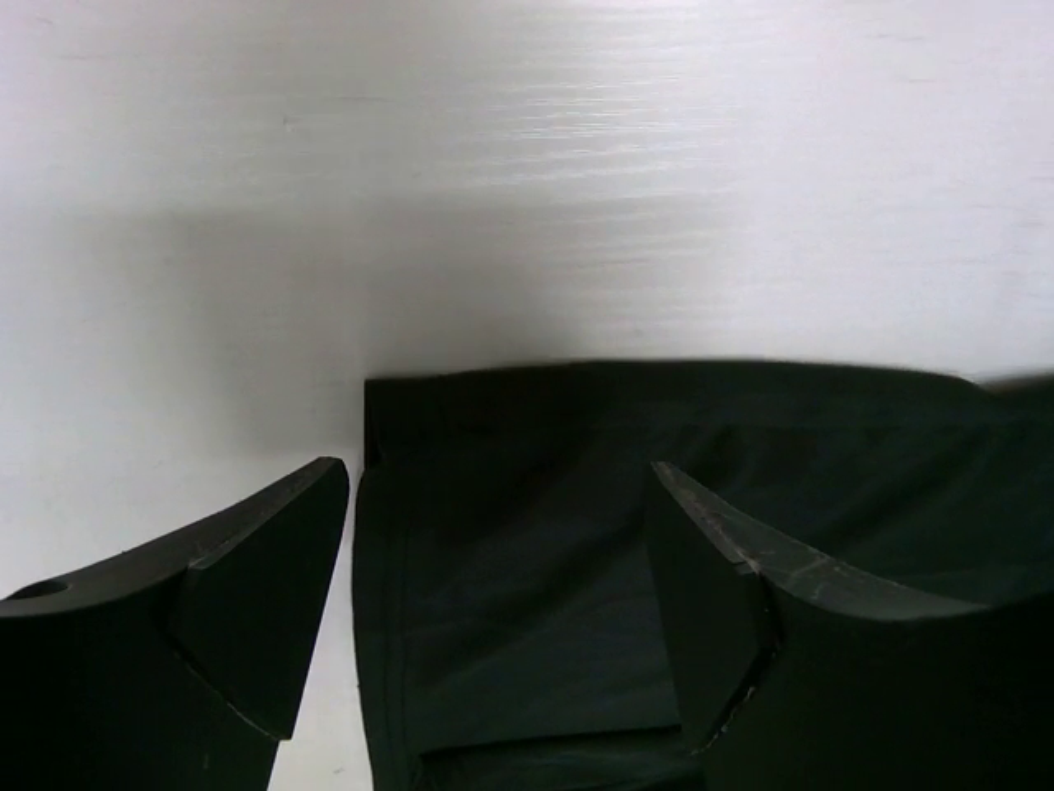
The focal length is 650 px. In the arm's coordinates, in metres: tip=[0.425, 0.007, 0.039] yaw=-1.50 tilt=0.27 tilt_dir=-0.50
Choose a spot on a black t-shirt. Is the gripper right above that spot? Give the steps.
Black t-shirt: at (524, 561)
Spot straight below the gripper: (479, 400)
Gap right in the image ≈ 0.013 m
Gap up in the image ≈ -0.068 m
Image right, in the arm's axes = (cos(yaw), sin(yaw)) = (cos(-1.50), sin(-1.50)) = (0.071, -0.997)
Image up, in the arm's axes = (-sin(yaw), cos(yaw)) = (0.997, 0.071)
Move = gap right × image right + gap up × image up = 0.013 × (0.071, -0.997) + (-0.068) × (0.997, 0.071) = (-0.067, -0.018) m
Target = tip + move = (0.425, 0.007) + (-0.067, -0.018) = (0.358, -0.011) m
Length of the move = √((-0.067)² + (-0.018)²) = 0.069 m
Lined up (within 0.02 m)? 0.069 ≥ 0.02, so no
